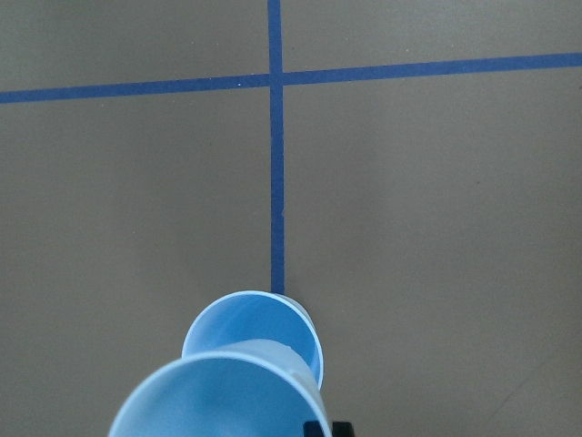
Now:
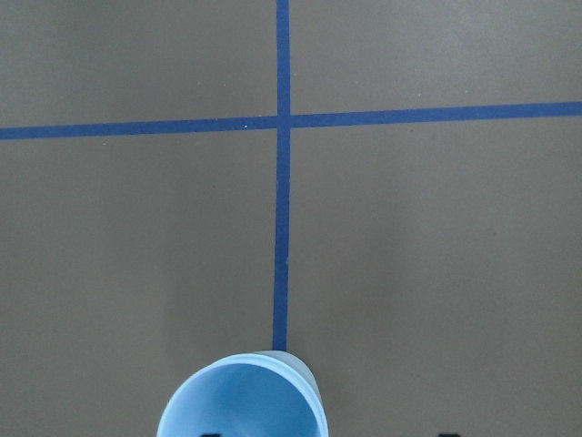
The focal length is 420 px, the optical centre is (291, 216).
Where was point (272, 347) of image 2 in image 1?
[271, 291]
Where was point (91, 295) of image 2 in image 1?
[98, 250]
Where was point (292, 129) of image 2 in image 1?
[284, 86]
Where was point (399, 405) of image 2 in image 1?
[389, 341]
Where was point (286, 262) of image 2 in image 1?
[282, 214]
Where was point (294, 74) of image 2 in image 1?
[285, 31]
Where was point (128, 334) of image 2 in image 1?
[135, 285]
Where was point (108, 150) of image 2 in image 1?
[107, 111]
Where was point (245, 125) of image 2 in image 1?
[239, 83]
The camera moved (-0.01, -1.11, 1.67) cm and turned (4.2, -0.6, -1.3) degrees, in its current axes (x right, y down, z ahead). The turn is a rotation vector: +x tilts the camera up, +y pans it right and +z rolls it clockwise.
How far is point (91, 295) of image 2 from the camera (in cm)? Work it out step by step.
Match in image 1: (98, 250)
Lens distortion: small
Without the rotation = (98, 250) rotated by (-4.2, 0.6, 1.3) degrees = (101, 277)
Shift in y = 277 - 295 = -18 px
Pixels from centre = 277 - 216 = 61 px
Depth = (focal length * move down - pixels from centre * move ahead) / shift = (420 * (-1.11) - 61 * 1.67) / (-18) = (-466.2 - 101.87) / (-18) = -568.07 / (-18) = 31.6 cm
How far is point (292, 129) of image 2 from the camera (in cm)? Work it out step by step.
Match in image 1: (284, 86)
Lens distortion: small
Without the rotation = (284, 86) rotated by (-4.2, 0.6, 1.3) degrees = (291, 119)
Shift in y = 119 - 129 = -10 px
Pixels from centre = 119 - 216 = -97 px
Depth = (focal length * move down - pixels from centre * move ahead) / shift = (420 * (-1.11) - (-97) * 1.67) / (-10) = (-466.2 - (-161.99)) / (-10) = -304.21 / (-10) = 30.4 cm
